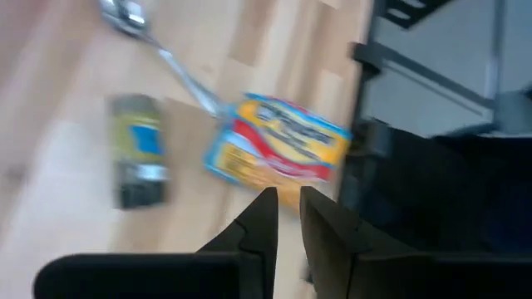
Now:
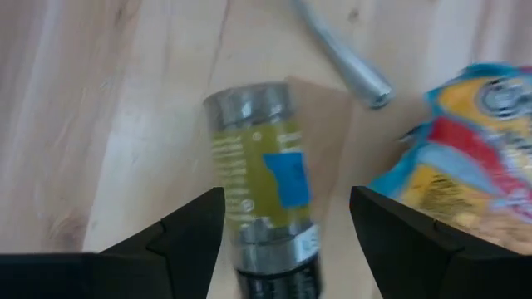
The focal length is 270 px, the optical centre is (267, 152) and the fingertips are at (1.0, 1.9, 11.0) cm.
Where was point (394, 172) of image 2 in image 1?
[212, 146]
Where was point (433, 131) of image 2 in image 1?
[232, 126]
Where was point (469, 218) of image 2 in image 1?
[247, 170]
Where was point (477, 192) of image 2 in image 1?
[251, 156]
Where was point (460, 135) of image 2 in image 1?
[245, 128]
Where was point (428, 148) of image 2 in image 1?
[229, 134]
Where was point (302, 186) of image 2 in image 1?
[154, 145]
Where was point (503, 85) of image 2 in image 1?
[267, 105]
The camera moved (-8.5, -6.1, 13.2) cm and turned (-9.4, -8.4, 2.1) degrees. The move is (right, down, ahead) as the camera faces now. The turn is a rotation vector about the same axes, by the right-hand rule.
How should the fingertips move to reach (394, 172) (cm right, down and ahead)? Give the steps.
Same point in image 1: (212, 146)
Lens distortion: small
With the camera's turn undone = (212, 146) rotated by (9.4, 8.4, -2.1) degrees = (251, 103)
Shift in x = 251 − 394 = -143 px
Pixels from centre = 251 − 267 = -16 px
Depth = (focal length × move right − pixels from centre × move ahead) / shift = (270 × (-8.5) − (-16) × 13.2) / (-143) = (-2295 − (-211.2)) / (-143) = -2083.8 / (-143) = 14.6 cm
Right of the camera = (x − centre x) × depth / focal length = (394 − 267) × 14.6 / 270 = 6.9 cm
Down from the camera = (y − centre y) × depth / focal length = (172 − 152) × 14.6 / 270 = 1.1 cm
Offset = (right, down, depth) − fingertips = (6.9, 1.1, 14.6) − (1.0, 1.9, 11.0) = (5.9, -0.8, 3.6) cm
Would closing now pinch that exact spot? no
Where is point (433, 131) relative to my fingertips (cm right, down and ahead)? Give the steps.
Same point in image 1: (232, 126)
Lens distortion: small
With the camera's turn undone = (232, 126) rotated by (9.4, 8.4, -2.1) degrees = (270, 81)
Shift in x = 270 − 433 = -163 px
Pixels from centre = 270 − 267 = 3 px
Depth = (focal length × move right − pixels from centre × move ahead) / shift = (270 × (-8.5) − 3 × 13.2) / (-163) = (-2295 − 39.6) / (-163) = -2334.6 / (-163) = 14.3 cm
Right of the camera = (x − centre x) × depth / focal length = (433 − 267) × 14.3 / 270 = 8.8 cm
Down from the camera = (y − centre y) × depth / focal length = (131 − 152) × 14.3 / 270 = -1.1 cm
Offset = (right, down, depth) − fingertips = (8.8, -1.1, 14.3) − (1.0, 1.9, 11.0) = (7.8, -3.0, 3.3) cm
Would closing now pinch that exact spot? no
